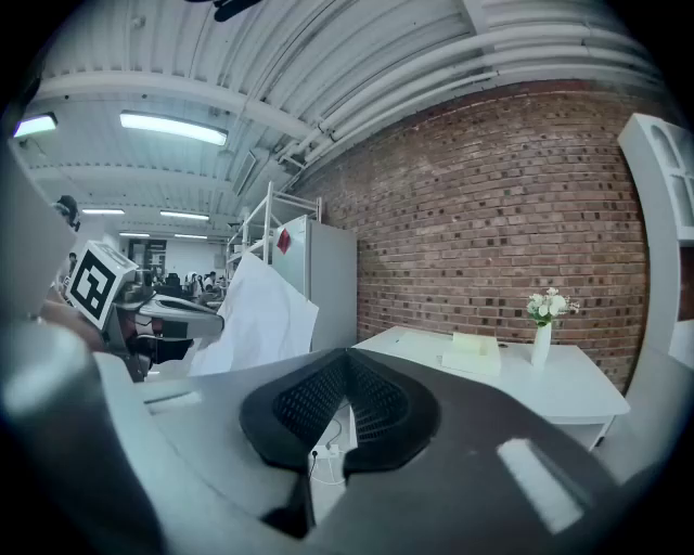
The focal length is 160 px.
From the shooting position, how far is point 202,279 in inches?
176.04

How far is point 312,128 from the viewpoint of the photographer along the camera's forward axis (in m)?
1.449

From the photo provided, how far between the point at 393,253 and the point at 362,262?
0.307m

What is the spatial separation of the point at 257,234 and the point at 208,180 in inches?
62.13

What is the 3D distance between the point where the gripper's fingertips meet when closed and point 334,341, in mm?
1215

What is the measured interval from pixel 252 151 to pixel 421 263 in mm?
2372

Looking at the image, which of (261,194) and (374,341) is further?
(261,194)

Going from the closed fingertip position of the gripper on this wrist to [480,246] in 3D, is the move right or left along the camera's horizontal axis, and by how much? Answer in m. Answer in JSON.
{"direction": "right", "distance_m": 0.819}

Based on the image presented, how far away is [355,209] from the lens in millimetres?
1525

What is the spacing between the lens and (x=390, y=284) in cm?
125.6

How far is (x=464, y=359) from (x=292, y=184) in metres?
2.829

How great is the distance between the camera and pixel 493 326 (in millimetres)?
748

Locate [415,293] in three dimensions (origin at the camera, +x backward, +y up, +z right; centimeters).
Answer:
(-111.1, -15.3, 49.8)

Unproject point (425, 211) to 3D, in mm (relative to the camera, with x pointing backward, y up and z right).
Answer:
(-1062, 427, 566)

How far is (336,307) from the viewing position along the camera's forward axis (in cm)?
122.2

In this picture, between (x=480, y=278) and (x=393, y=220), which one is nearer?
(x=480, y=278)

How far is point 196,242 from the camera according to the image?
4204 millimetres

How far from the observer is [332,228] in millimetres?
1194

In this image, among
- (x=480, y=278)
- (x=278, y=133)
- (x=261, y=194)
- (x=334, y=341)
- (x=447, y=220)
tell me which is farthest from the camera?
(x=261, y=194)

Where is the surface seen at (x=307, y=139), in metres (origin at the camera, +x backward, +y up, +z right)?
(-1.394, 1.365, -0.396)

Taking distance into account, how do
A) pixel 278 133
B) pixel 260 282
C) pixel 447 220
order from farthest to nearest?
pixel 278 133 → pixel 447 220 → pixel 260 282

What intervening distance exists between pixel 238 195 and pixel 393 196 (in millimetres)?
2828

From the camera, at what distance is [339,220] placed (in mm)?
1666

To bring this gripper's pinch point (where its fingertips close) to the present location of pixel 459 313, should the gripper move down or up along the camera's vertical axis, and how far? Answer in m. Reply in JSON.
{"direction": "down", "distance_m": 0.213}

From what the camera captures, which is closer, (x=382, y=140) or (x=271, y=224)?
(x=382, y=140)

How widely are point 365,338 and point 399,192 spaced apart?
1280 millimetres

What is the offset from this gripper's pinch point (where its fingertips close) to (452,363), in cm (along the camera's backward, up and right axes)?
(-48.6, -35.3, 47.8)
